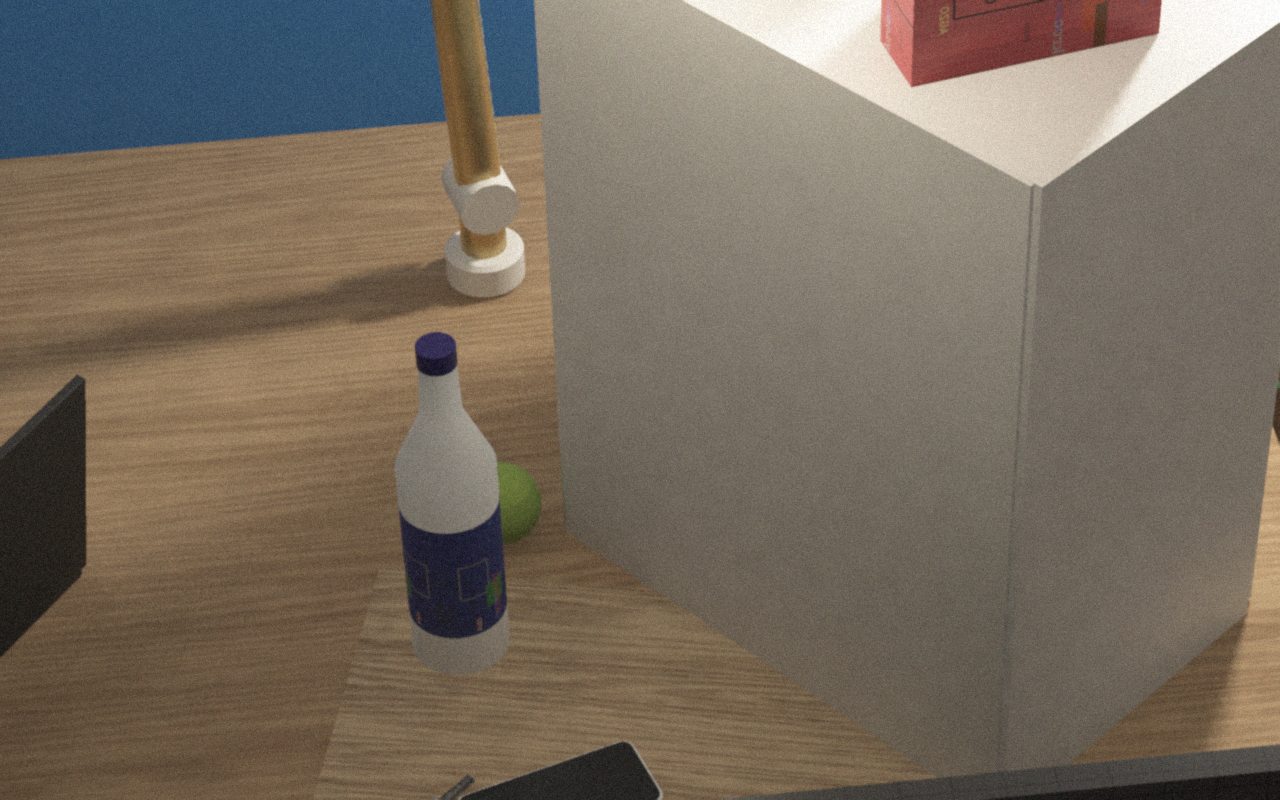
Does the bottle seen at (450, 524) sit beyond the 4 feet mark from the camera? yes
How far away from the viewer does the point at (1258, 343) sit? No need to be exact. 8 feet.
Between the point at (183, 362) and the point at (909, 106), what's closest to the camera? Pretty sure it's the point at (909, 106).
